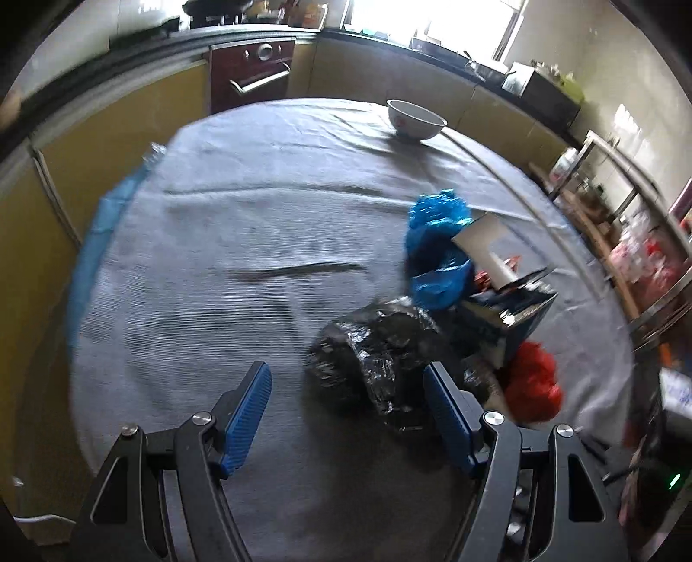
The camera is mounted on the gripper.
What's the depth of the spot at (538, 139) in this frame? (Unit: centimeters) about 103.5 centimeters
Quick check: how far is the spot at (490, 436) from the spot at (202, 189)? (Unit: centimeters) about 30.7 centimeters
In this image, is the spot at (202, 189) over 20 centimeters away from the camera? yes
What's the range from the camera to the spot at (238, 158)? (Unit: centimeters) about 28.1 centimeters
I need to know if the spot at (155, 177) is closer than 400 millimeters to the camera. yes
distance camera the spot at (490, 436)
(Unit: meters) about 0.065 meters
